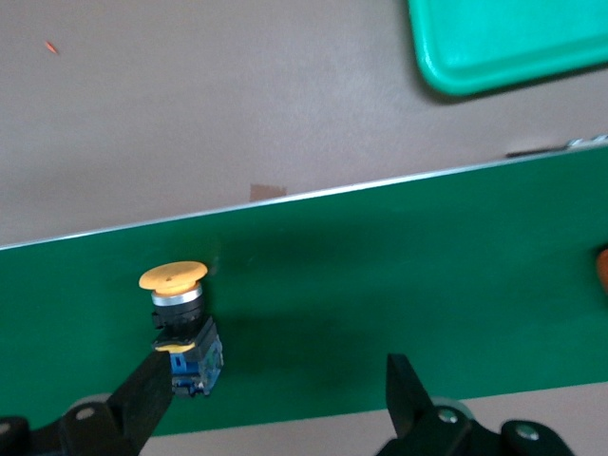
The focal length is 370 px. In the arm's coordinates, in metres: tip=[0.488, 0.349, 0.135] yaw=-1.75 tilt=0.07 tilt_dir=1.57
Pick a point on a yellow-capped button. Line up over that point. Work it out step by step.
Yellow-capped button: pixel (172, 279)
Where the gripper would land: (296, 308)
Error right in the picture ~ -0.072 m
Error up in the picture ~ 0.023 m
Picture right, in the arm's axes = (cos(yaw), sin(yaw)) = (cos(-1.75), sin(-1.75)) = (-0.178, -0.984)
Picture up, in the arm's axes = (-sin(yaw), cos(yaw)) = (0.984, -0.178)
Move = error right * picture right + error up * picture up = -0.072 * (-0.178, -0.984) + 0.023 * (0.984, -0.178) = (0.035, 0.067) m
New position = tip + move = (0.488, 0.349) + (0.035, 0.067) = (0.523, 0.416) m
Distance to move = sqrt(0.035**2 + 0.067**2) = 0.076 m
Already lined up (within 0.02 m)? 0.076 >= 0.02, so no
